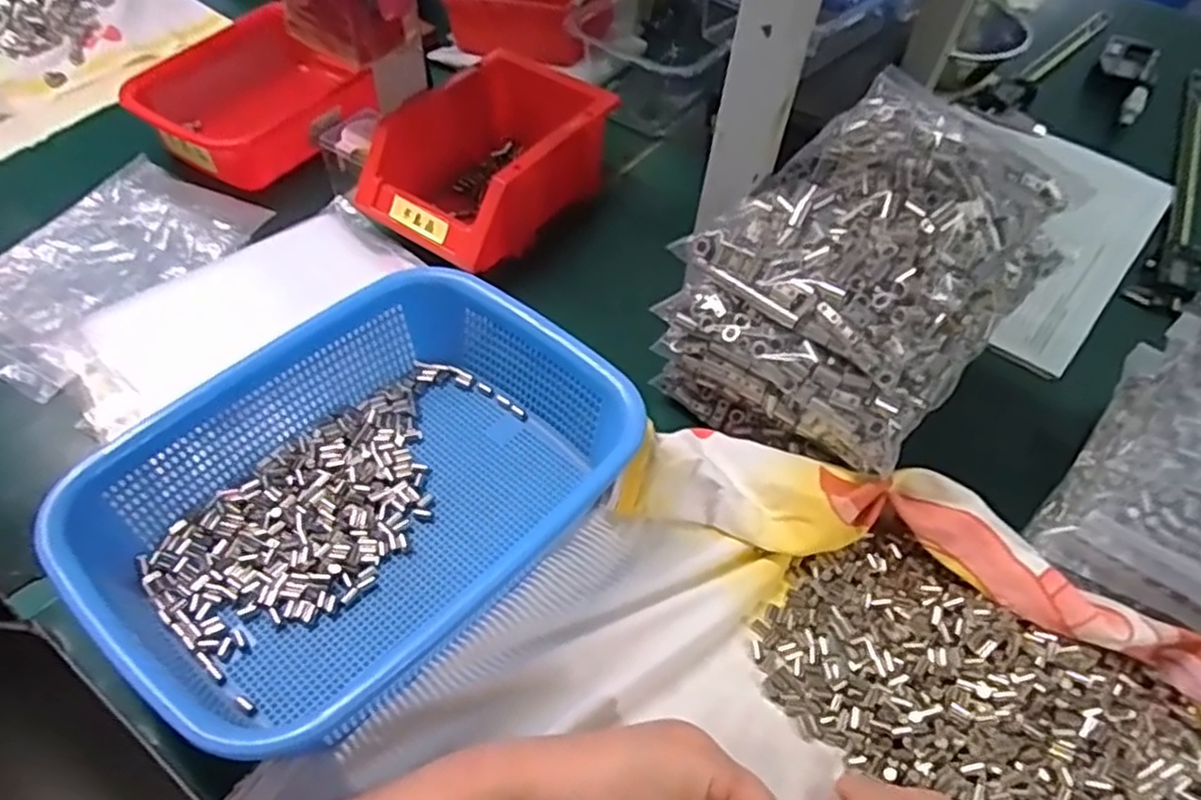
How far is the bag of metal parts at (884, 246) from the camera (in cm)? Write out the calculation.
Edge pixels: (972, 113), (718, 429)
Physical size across the line of sight ≈ 25.8 cm
Size in pixels = sqrt((972 - 718)^2 + (429 - 113)^2) = 405 px
Focal length ≈ 740 px
Depth = focal length * physical size / size in pixels = 740 * 25.8 / 405 = 47.1 cm
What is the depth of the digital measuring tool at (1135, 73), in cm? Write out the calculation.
Edge pixels: (1126, 35), (1126, 127)
Physical size across the line of sight ≈ 9.2 cm
Size in pixels = 127 - 35 = 92 px
Depth = focal length * physical size / size in pixels = 740 * 9.2 / 92 = 74.0 cm
